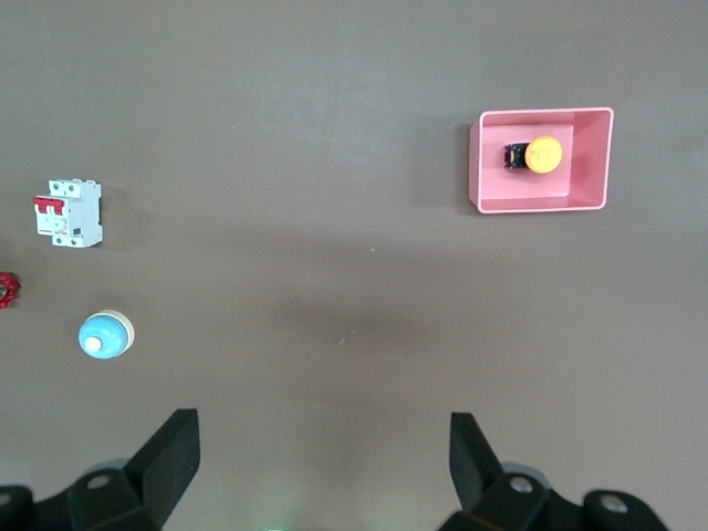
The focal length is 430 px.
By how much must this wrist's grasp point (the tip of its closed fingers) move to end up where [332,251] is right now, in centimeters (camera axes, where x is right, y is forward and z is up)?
(-2.1, 39.5, 8.0)

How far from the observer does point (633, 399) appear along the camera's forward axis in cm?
60.7

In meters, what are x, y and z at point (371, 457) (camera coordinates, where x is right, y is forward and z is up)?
(0.021, 0.629, -0.280)

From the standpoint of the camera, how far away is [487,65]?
1.667ft

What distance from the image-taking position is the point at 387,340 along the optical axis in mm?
587

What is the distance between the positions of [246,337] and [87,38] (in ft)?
1.353

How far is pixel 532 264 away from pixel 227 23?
0.481m

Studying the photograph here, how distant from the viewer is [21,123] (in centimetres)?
52.2

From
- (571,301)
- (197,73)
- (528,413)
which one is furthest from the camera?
(528,413)

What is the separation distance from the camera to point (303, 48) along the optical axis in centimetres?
50.3

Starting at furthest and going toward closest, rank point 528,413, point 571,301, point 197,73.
point 528,413, point 571,301, point 197,73

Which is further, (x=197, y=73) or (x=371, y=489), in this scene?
(x=371, y=489)

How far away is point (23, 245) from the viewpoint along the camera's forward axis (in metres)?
0.556

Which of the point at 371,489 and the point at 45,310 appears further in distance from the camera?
the point at 371,489

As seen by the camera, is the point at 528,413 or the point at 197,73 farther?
the point at 528,413

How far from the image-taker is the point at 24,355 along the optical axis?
59.2 cm

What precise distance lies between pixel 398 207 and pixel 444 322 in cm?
16.8

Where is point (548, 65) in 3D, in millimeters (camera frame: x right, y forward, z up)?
(229, 508, 241)

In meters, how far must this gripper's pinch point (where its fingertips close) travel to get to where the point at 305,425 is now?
0.488

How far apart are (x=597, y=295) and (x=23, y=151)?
0.764 m

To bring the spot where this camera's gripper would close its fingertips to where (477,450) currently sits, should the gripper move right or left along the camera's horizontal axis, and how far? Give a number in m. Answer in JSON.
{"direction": "right", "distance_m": 0.045}

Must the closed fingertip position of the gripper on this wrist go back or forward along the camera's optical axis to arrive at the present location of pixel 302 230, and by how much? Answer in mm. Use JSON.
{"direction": "forward", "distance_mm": 389}

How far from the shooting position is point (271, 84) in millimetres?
513

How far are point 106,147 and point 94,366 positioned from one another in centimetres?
30.2

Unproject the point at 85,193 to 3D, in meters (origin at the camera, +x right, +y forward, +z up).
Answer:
(-0.326, 0.511, 0.089)

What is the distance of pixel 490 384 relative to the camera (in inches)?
23.70

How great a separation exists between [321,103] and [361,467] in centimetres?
51.1
